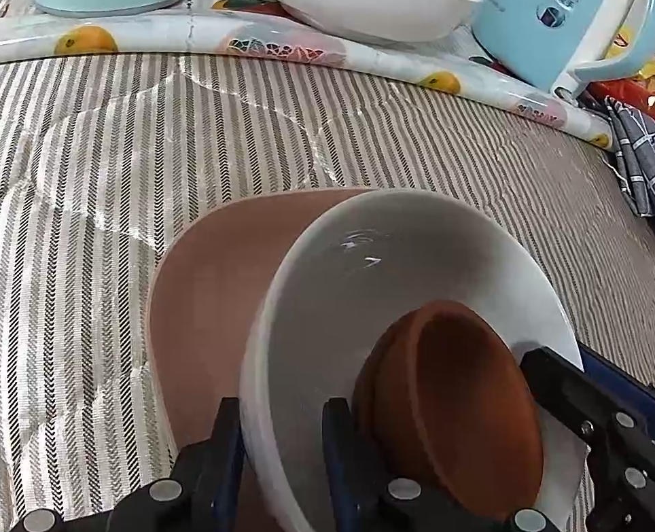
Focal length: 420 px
The surface at x=492, y=87 farther than the surface at x=155, y=509 by (mm)? -> About 241 mm.
The surface at x=291, y=99 farther than the surface at x=598, y=420 by (mm)? -> About 135 mm.
The surface at x=527, y=191 farther than the surface at x=119, y=195 by (mm)? -> About 118 mm.
The surface at x=304, y=75: less than 100 mm from camera? Write 1 for yes and 0 for no. -> 0
So how far is the surface at x=119, y=195 from the surface at x=527, y=191 (mm)? -> About 273 mm apart.
What distance separates the surface at x=155, y=509 from the surface at x=304, y=75 (mm)? -> Estimated: 255 mm.
